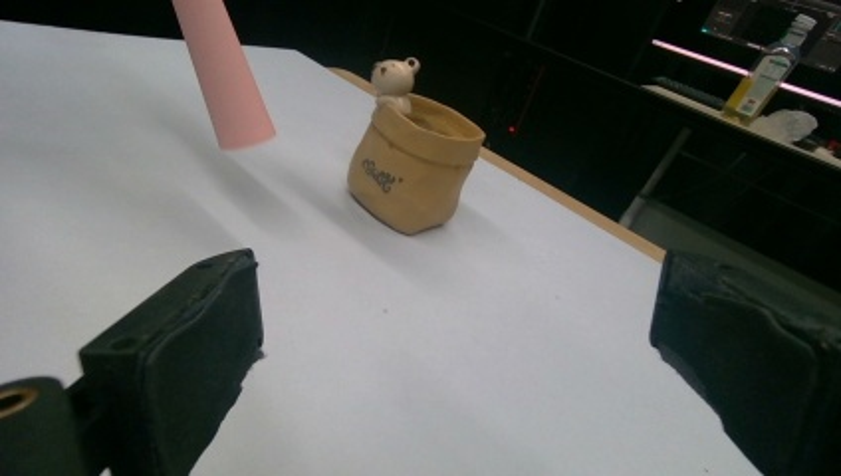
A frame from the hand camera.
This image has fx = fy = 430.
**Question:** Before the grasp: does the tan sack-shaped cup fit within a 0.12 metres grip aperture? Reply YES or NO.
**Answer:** YES

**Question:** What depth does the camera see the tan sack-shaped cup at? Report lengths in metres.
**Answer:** approximately 0.273 metres

